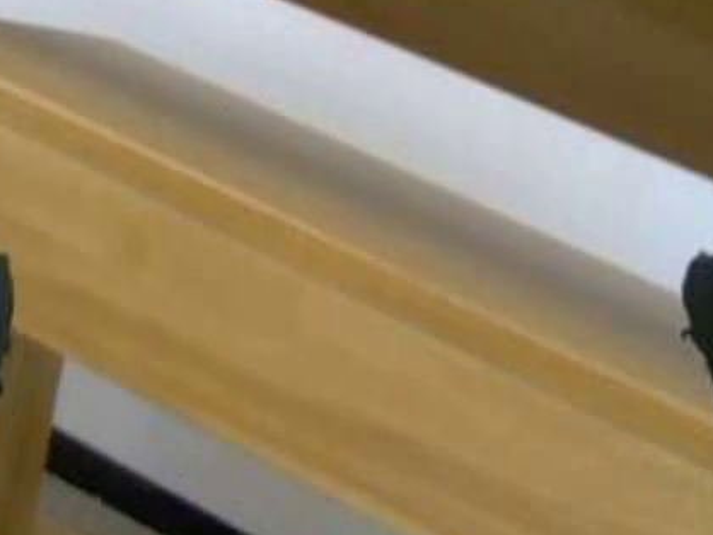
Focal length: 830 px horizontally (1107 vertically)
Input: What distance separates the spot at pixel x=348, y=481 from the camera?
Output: about 0.358 m
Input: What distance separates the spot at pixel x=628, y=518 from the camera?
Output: about 0.343 m
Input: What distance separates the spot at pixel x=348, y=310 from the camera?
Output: about 0.353 m
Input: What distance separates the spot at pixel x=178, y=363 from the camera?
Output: about 0.366 m
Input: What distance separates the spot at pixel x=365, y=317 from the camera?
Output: about 0.352 m
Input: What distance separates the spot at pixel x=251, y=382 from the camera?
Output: about 0.361 m
